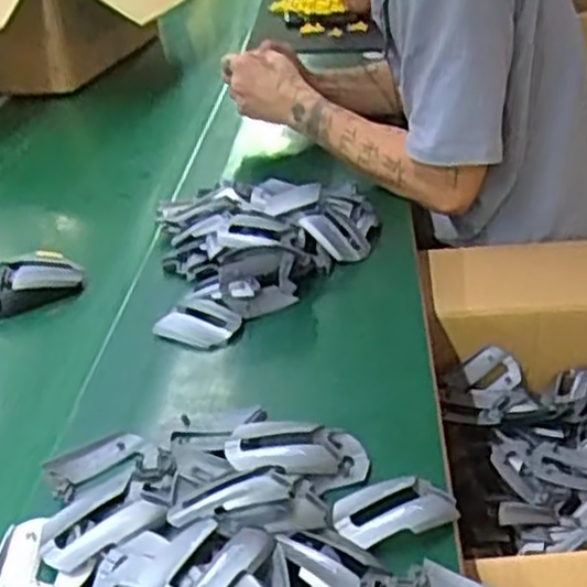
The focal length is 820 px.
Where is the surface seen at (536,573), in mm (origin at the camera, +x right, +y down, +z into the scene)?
(162, 186, 516)

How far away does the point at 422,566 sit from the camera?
18.99 inches

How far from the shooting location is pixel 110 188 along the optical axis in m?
1.637

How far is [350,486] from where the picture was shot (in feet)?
1.850

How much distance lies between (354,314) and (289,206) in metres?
0.160

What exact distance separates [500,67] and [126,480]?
2.136ft

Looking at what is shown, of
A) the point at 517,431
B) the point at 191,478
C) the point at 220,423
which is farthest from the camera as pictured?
the point at 517,431

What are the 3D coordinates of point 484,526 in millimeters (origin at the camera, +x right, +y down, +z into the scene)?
(167, 205, 690)

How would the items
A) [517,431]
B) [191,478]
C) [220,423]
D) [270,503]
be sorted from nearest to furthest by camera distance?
[270,503] → [191,478] → [220,423] → [517,431]

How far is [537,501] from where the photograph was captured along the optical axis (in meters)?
0.728

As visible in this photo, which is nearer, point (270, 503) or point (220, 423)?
point (270, 503)

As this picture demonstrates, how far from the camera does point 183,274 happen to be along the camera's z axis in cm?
88.5

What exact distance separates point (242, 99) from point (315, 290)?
405mm

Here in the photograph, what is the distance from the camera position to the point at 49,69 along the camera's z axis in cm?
153.6

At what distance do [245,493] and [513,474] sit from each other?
0.340 m

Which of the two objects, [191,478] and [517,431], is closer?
[191,478]

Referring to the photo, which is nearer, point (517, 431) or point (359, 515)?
point (359, 515)

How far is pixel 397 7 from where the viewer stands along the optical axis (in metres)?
0.979

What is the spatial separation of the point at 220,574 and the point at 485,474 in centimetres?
38.8

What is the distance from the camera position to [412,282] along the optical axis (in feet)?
2.953

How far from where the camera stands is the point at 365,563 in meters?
0.485

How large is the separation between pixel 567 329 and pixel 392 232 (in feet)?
0.775

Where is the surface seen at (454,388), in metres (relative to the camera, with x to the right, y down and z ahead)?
(0.169, 0.099, 0.842)
